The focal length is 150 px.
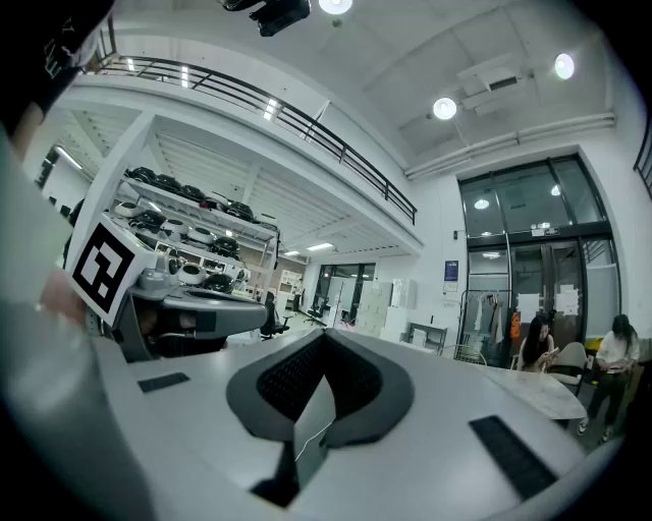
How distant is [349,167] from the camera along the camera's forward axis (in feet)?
8.375

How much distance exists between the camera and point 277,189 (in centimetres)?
246.8

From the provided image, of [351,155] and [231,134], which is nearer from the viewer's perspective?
[231,134]

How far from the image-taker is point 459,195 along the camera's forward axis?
2.828 metres

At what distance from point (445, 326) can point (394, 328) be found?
3.402 ft

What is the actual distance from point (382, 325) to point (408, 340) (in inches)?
25.56

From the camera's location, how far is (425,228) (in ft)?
11.264

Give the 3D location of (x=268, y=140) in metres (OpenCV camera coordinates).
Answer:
(-0.667, -1.333, 1.477)

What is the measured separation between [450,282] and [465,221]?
146.3cm

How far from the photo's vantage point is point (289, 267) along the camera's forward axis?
22.096 ft

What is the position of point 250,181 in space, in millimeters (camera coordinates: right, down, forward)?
(-1210, -1189, 2171)

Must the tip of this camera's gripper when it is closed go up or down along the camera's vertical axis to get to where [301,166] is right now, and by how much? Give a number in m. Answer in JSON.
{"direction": "up", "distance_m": 1.151}

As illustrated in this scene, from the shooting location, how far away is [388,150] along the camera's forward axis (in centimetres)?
339.7

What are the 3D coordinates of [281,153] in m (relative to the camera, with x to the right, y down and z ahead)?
(-0.521, -1.209, 1.574)

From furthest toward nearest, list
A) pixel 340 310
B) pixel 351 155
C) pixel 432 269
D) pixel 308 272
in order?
pixel 308 272
pixel 340 310
pixel 432 269
pixel 351 155

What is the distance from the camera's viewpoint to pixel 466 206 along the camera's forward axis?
2.849 meters

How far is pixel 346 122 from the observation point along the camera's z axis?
2800 millimetres

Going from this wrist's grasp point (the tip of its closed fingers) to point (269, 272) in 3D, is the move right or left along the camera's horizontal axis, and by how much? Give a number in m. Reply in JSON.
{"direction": "left", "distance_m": 0.585}

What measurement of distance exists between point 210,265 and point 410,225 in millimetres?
6847

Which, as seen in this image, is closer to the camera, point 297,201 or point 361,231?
point 297,201

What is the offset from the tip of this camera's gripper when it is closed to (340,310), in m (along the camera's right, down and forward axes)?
(0.481, 1.737, 4.772)

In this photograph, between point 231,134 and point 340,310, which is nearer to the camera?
point 231,134

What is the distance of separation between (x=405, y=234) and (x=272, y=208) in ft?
9.500

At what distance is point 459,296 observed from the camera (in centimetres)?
239.9

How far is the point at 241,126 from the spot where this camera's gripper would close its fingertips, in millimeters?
2126

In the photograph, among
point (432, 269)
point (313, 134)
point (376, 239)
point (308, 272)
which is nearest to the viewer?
point (313, 134)

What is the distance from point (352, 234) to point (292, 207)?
1627 millimetres
